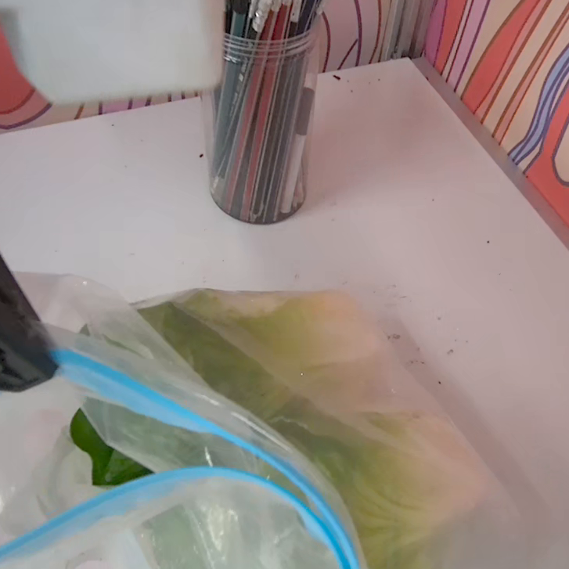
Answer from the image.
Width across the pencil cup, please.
0.078 m
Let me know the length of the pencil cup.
0.140 m
